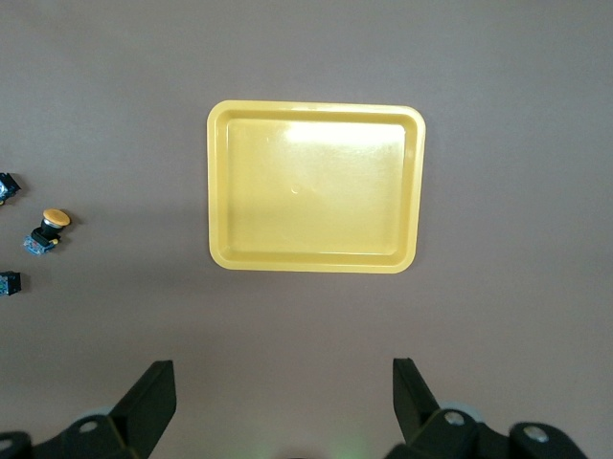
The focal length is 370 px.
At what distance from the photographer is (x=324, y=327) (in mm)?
650

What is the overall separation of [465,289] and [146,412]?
0.609 meters

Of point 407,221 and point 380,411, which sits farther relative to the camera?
point 380,411

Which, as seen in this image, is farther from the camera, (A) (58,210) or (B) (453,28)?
(A) (58,210)

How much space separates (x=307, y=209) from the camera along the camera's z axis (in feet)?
2.011

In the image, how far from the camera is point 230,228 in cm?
61.9

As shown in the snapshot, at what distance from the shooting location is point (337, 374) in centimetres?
66.7

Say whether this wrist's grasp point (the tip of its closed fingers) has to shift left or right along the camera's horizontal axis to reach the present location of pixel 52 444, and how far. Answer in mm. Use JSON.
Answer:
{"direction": "left", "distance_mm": 62}

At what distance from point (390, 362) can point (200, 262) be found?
1.243 feet

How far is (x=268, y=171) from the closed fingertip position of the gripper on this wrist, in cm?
46.8

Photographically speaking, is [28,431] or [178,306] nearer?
[178,306]

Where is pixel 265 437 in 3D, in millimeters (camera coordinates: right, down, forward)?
(-81, 389, 691)

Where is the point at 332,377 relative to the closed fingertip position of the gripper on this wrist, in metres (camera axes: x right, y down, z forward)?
(0.054, 0.205, 0.504)

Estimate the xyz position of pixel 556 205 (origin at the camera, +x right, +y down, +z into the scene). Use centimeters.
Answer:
(41.2, -4.3, 61.0)

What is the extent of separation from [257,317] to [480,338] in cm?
39.6

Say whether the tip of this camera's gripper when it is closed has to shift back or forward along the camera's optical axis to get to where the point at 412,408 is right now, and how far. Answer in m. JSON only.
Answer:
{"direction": "back", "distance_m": 0.043}

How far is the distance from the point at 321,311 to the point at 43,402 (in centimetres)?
54.2

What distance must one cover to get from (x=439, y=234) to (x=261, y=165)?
12.45 inches

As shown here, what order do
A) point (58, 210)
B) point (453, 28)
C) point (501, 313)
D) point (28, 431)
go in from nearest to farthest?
1. point (453, 28)
2. point (58, 210)
3. point (501, 313)
4. point (28, 431)

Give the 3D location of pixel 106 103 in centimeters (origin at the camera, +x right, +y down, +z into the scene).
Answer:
(-32.0, -20.2, 58.2)

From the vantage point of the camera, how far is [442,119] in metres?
0.585

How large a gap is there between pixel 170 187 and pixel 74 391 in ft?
1.394

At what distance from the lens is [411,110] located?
22.23 inches

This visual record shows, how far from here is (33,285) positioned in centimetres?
63.8

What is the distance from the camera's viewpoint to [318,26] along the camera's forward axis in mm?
560

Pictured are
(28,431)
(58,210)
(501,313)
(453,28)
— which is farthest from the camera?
(28,431)

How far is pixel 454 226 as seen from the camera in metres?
0.617
